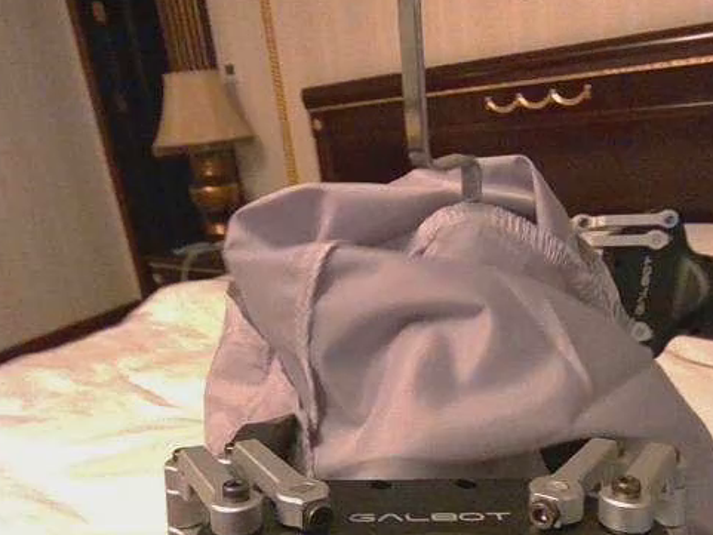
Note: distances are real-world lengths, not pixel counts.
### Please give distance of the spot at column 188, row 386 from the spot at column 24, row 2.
around 3.08 metres

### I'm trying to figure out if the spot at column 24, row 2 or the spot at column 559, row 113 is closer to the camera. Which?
the spot at column 559, row 113

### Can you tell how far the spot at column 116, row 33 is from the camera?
around 3.54 metres

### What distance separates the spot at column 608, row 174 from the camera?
around 1.78 metres

